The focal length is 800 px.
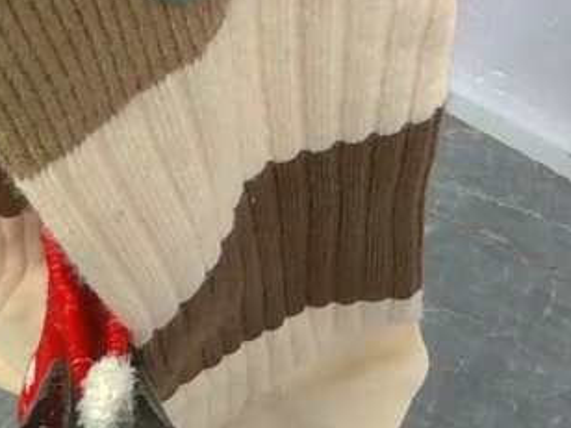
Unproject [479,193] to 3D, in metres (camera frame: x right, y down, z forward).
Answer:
(0.110, -0.011, 0.511)

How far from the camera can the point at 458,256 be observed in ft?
1.593

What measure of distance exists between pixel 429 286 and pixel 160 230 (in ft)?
1.221

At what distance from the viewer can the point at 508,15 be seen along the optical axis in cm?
50.9

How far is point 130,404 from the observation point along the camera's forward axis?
0.365ft

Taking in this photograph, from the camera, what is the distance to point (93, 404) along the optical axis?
0.360 ft

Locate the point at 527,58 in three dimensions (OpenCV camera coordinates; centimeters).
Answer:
(13.7, -9.0, 52.2)

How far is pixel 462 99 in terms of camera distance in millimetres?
542

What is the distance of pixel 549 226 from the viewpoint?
19.91 inches

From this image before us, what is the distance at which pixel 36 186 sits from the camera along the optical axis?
95 mm

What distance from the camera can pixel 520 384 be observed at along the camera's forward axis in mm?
450

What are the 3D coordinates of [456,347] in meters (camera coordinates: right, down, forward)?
(0.089, 0.073, 0.456)

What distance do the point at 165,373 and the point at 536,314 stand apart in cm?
37.0

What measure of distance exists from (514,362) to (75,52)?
1.336 feet

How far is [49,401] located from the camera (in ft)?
0.361

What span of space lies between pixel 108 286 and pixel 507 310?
39.0cm
